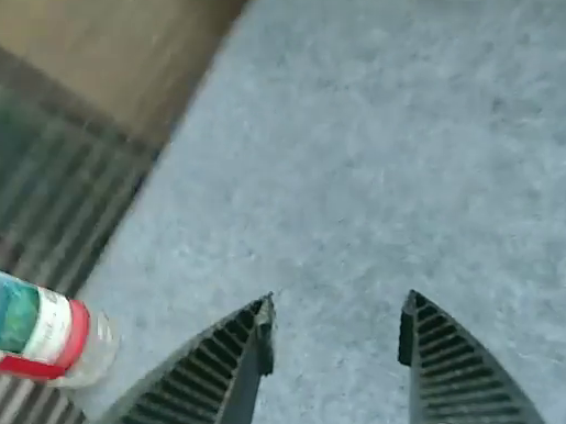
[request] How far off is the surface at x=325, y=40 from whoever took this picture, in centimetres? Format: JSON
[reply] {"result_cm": 37.9}
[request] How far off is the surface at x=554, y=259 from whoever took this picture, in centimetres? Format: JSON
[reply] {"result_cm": 24.7}
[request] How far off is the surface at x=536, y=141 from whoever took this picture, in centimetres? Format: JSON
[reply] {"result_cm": 27.2}
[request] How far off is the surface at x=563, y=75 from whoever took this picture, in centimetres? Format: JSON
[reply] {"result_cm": 27.7}
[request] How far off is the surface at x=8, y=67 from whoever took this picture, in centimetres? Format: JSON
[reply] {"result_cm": 45.8}
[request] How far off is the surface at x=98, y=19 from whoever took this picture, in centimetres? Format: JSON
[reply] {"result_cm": 50.1}
